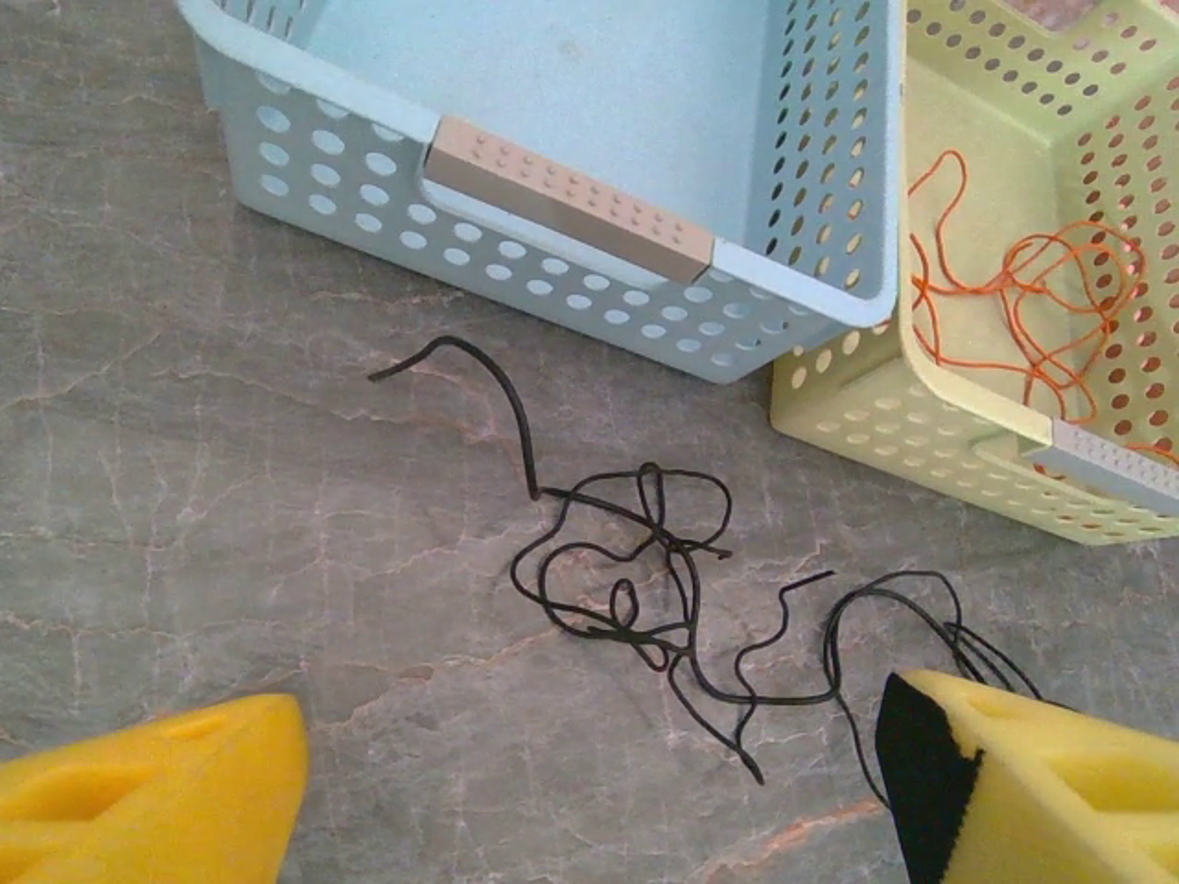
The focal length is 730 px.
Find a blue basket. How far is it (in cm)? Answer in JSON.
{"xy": [713, 139], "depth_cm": 33.2}
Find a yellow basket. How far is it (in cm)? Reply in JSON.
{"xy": [1062, 120], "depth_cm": 43.5}
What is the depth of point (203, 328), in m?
0.22
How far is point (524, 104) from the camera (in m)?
0.30
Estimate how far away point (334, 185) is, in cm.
21.3
